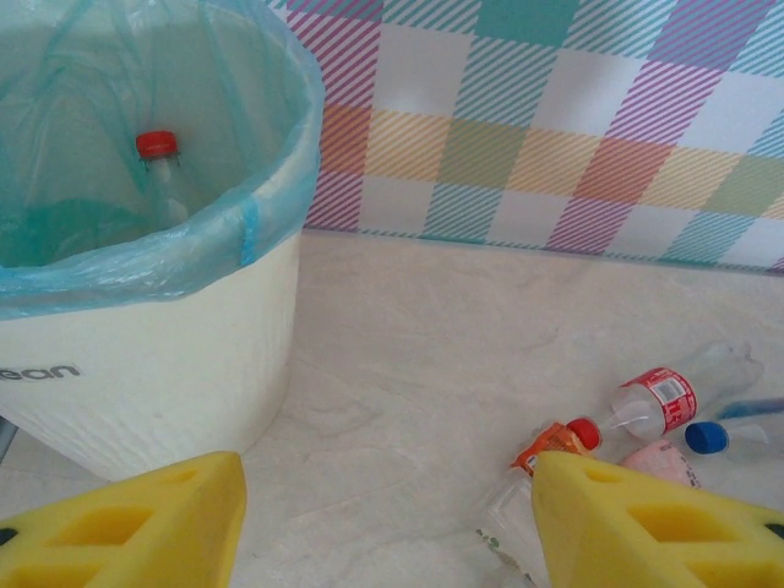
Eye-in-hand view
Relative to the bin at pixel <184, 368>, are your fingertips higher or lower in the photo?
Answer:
lower
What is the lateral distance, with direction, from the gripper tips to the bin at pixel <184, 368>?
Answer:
left: 109 mm
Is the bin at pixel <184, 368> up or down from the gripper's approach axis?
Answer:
down
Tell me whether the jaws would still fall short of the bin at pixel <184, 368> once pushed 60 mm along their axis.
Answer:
yes
